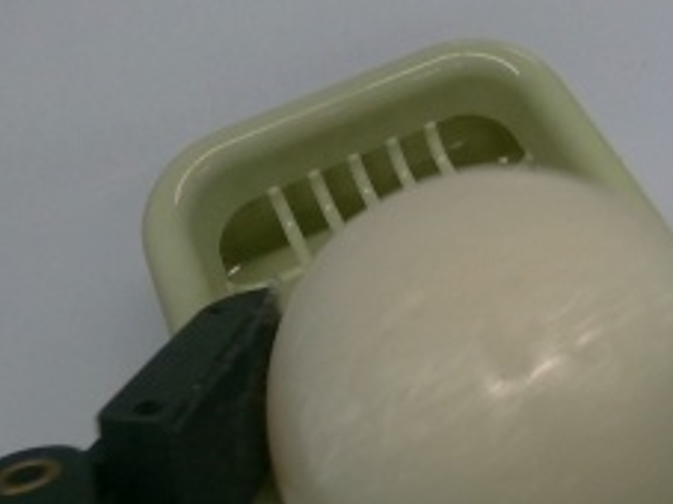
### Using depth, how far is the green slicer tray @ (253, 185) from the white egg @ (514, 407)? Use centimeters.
7.9 centimeters.

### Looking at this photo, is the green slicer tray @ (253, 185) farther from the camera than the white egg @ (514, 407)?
Yes.

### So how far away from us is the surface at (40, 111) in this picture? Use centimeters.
18.2 centimeters.

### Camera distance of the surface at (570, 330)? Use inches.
2.8 inches.

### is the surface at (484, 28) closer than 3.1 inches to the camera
No.

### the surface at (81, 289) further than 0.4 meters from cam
No.

